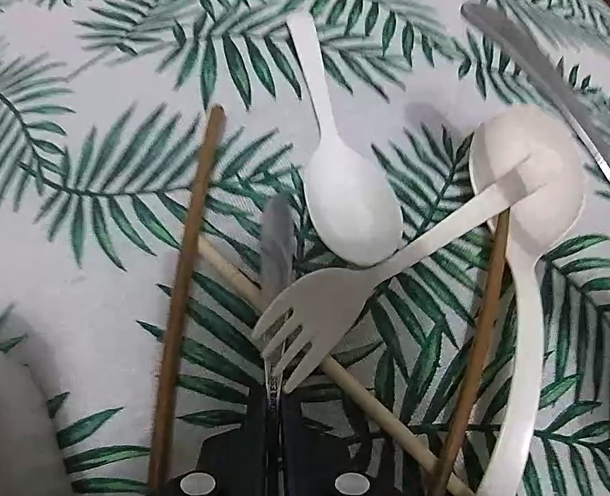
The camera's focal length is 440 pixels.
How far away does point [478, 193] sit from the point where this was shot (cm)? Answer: ~16.1 centimetres
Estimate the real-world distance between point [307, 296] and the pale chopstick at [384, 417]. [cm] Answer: ~4.8 centimetres
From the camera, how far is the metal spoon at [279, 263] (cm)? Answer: ~15.1 centimetres
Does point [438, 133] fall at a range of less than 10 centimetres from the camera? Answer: nope
